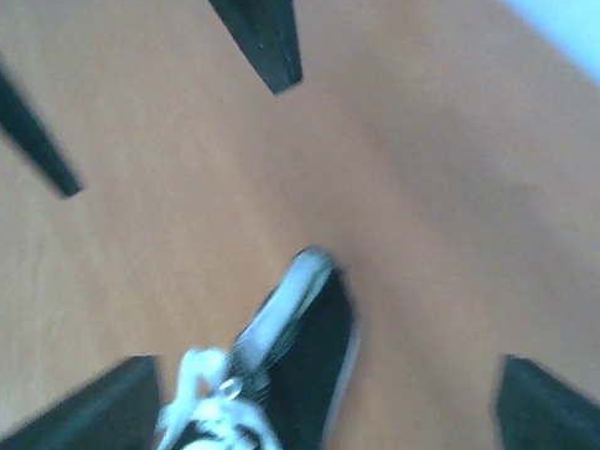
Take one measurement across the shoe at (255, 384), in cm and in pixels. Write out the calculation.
True size ~ 8.8 cm
Edges: (182, 360), (336, 410)
Size in the image = sqrt((336 - 182)**2 + (410 - 360)**2) = 162 px
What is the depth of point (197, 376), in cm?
23.9
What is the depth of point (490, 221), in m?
0.396
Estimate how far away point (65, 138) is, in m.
0.389
